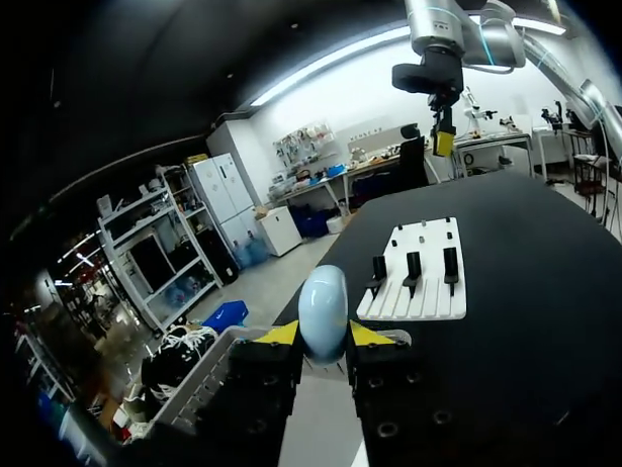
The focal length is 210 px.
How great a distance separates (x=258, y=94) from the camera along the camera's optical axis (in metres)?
2.995

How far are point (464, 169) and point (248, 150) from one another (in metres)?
3.474

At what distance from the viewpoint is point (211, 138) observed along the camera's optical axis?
364.5 centimetres

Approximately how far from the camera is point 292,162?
371.2 cm

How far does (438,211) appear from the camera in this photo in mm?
500

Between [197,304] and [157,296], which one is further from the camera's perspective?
[197,304]

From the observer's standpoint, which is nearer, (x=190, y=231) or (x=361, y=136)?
(x=190, y=231)

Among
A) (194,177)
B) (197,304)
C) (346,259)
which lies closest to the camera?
(346,259)

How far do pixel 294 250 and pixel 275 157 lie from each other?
6.253 ft

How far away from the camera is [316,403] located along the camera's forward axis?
7.33 inches

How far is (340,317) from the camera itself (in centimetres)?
9.3

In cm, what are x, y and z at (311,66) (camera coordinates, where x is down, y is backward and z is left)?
(-239.8, -236.3, 5.5)

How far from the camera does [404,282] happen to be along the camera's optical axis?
27.3cm

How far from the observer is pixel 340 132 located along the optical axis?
121.75 inches

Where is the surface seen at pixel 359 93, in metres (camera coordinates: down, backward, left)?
(-2.143, -2.680, -0.689)

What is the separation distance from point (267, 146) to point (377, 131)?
2089 mm

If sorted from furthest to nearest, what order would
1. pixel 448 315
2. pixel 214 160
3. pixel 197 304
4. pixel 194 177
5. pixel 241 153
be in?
pixel 241 153
pixel 214 160
pixel 194 177
pixel 197 304
pixel 448 315

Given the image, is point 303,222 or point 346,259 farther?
point 303,222

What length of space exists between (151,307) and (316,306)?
3.188 meters

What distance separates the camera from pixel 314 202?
359.1 cm

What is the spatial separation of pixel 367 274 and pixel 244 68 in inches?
155.58

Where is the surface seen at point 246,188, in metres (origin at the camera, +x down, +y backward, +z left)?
(-0.814, -3.682, 1.173)

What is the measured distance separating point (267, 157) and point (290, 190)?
41.21 inches
